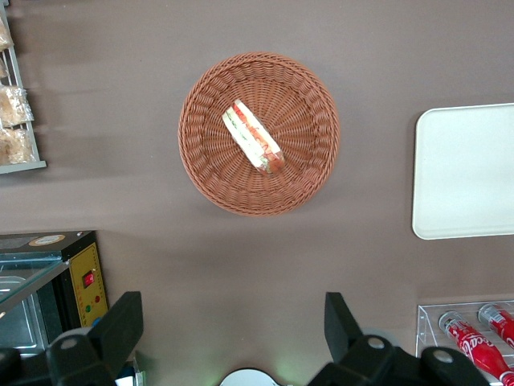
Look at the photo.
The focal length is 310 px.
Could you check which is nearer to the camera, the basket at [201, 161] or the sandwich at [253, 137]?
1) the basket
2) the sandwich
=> 2) the sandwich
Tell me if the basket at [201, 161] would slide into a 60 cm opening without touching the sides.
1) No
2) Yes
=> 2) Yes
